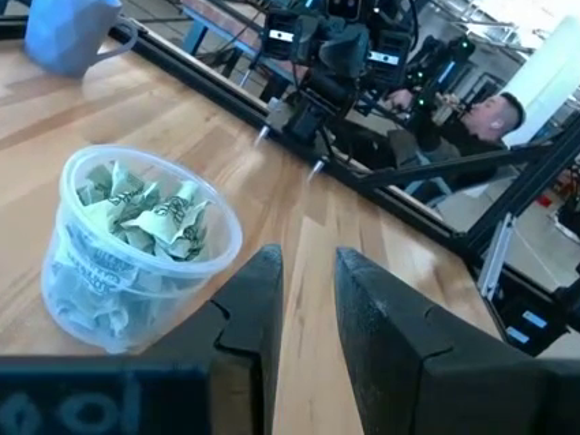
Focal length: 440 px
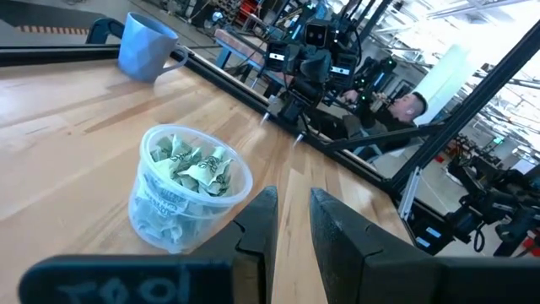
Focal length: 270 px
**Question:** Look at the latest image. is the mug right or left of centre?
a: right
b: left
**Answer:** b

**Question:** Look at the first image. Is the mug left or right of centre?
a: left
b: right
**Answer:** a

